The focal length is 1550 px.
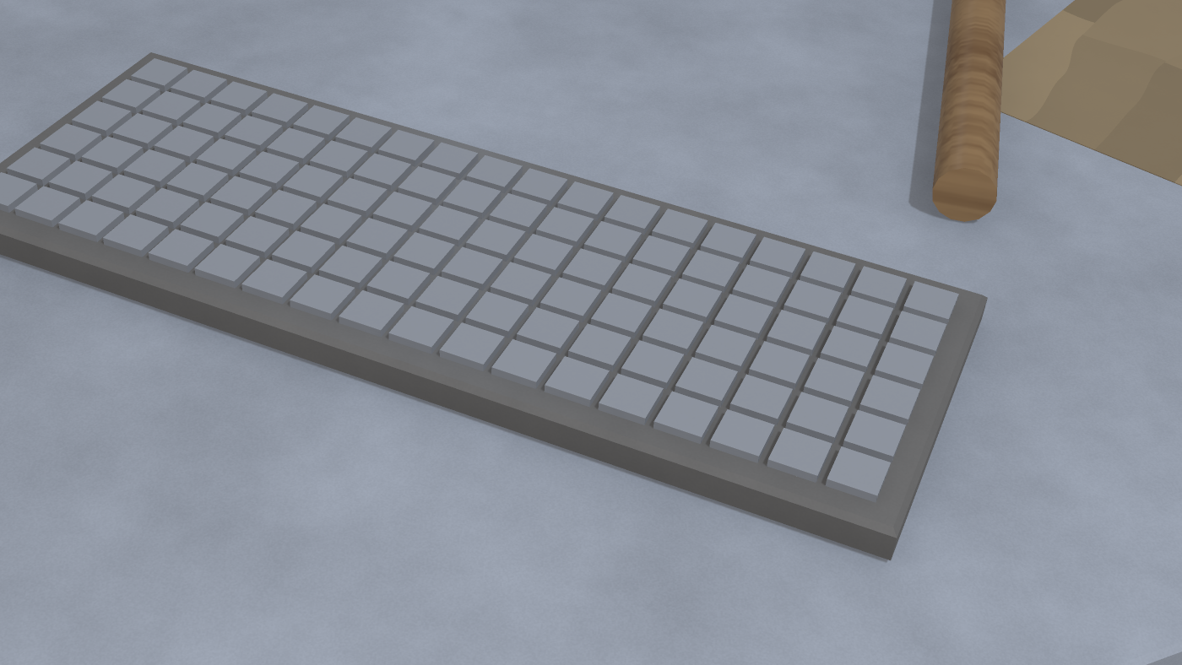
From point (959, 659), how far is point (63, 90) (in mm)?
432

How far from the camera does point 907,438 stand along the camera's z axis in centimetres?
49.6

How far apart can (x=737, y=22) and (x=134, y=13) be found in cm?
27.7

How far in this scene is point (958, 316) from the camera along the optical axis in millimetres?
546

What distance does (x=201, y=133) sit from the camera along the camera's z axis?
23.68 inches

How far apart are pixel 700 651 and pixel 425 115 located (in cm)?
29.5

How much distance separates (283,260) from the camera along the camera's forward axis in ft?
1.788

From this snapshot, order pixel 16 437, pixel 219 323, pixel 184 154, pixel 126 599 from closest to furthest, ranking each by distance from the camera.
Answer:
pixel 126 599 < pixel 16 437 < pixel 219 323 < pixel 184 154

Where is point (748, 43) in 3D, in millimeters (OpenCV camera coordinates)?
(73, -133, 716)

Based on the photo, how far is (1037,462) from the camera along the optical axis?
1.680 feet

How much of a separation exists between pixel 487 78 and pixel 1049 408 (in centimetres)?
28.5

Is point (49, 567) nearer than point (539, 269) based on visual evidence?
Yes

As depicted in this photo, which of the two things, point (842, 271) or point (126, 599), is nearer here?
point (126, 599)

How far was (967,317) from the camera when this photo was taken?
0.546 meters

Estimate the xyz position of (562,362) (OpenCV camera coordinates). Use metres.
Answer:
(-0.009, 0.010, 0.510)

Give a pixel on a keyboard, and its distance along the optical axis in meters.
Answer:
[505, 292], 0.538 meters

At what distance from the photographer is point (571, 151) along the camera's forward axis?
0.638 meters

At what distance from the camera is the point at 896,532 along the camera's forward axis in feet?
1.529
